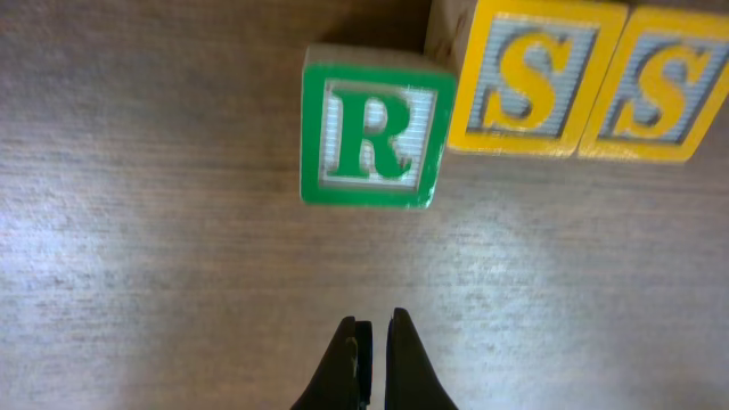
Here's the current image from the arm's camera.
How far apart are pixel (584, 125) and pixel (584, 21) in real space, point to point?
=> 2.2 centimetres
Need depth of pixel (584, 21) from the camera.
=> 7.2 centimetres
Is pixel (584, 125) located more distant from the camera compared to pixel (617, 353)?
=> no
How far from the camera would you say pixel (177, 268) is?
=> 12.6 centimetres
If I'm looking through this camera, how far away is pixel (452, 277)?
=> 14.2 centimetres
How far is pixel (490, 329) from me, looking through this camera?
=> 15.8 centimetres
